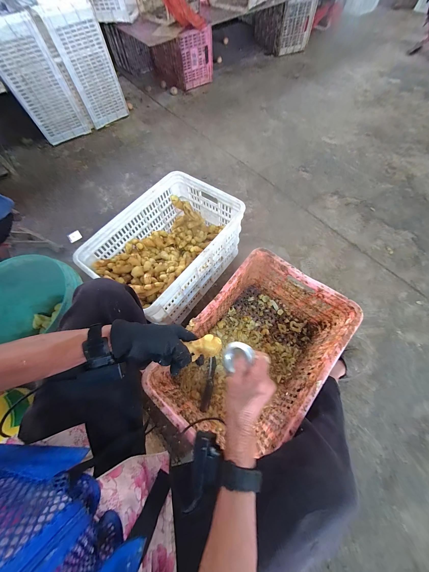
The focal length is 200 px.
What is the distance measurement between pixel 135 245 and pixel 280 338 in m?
0.67

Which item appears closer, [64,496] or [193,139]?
[64,496]

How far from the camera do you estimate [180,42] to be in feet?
4.30

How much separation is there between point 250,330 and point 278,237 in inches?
19.14

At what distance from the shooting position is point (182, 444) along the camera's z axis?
64.1 centimetres

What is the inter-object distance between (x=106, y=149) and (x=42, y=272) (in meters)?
1.13

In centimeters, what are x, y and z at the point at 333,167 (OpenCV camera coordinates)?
(69.7, -69.6, 114.9)

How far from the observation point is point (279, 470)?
340 mm

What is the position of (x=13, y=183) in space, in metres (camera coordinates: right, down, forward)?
(-1.261, -0.642, 1.224)

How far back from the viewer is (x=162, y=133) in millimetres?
1285

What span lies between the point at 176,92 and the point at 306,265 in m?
1.70

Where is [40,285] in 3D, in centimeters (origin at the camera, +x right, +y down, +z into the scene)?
(-59.1, 0.0, 66.4)

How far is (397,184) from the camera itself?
41.65 inches

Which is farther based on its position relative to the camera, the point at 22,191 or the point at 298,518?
the point at 22,191

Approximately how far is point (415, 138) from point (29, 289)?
215.7 cm

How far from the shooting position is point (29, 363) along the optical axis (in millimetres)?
290

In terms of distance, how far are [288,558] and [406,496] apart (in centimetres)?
60.2

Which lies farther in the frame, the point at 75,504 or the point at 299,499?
the point at 299,499

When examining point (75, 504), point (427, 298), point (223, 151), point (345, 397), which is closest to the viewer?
point (75, 504)

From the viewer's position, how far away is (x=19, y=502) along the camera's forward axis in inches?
7.45

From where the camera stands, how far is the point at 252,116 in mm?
1428

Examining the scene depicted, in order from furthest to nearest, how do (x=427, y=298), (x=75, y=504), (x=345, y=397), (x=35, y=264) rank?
(x=427, y=298)
(x=345, y=397)
(x=35, y=264)
(x=75, y=504)

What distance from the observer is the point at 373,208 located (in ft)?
3.36
